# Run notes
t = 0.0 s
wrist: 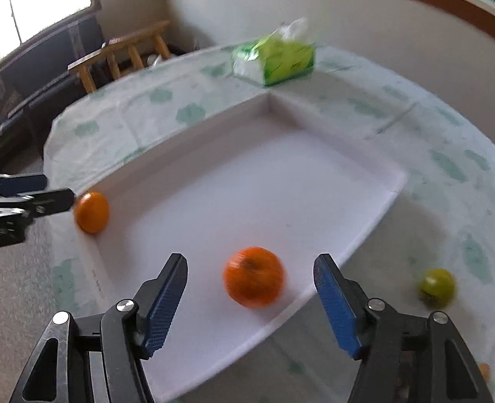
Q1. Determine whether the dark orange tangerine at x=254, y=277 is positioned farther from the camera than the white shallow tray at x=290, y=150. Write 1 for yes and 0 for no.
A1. 0

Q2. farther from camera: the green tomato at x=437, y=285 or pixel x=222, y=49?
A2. pixel x=222, y=49

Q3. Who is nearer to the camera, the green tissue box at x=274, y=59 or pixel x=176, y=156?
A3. pixel x=176, y=156

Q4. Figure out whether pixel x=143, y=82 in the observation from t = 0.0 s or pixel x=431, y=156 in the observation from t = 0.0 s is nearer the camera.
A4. pixel x=431, y=156 in the observation from t = 0.0 s

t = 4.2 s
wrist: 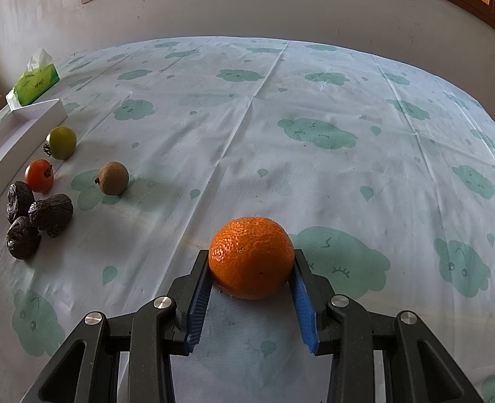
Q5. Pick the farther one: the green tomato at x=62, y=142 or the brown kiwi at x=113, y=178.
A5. green tomato

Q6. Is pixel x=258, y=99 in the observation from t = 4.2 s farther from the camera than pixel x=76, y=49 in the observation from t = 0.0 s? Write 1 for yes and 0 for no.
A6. 0

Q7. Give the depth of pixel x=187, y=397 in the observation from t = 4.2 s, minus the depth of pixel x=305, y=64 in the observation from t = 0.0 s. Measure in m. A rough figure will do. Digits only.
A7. -0.30

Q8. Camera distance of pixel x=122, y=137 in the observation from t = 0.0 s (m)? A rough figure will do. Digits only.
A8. 0.31

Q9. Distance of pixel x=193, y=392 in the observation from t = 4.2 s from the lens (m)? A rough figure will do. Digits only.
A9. 0.08

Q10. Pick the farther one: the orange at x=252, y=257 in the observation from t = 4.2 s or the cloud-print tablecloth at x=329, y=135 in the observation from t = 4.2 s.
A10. cloud-print tablecloth

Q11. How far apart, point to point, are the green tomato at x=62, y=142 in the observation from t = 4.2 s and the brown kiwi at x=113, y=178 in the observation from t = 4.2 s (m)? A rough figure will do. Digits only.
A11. 0.10

